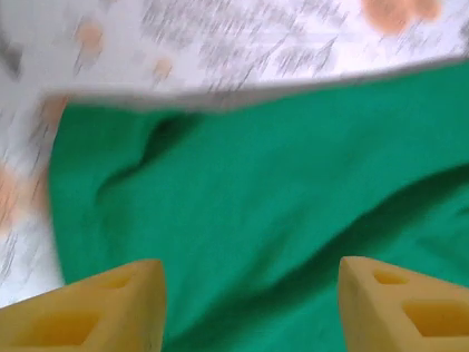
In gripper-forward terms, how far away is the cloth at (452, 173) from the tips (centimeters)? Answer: 18.5 cm from the fingertips.
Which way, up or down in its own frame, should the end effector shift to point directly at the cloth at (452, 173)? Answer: The gripper should go down.
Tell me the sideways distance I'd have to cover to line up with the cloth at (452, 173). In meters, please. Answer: It's 0.142 m to the right.
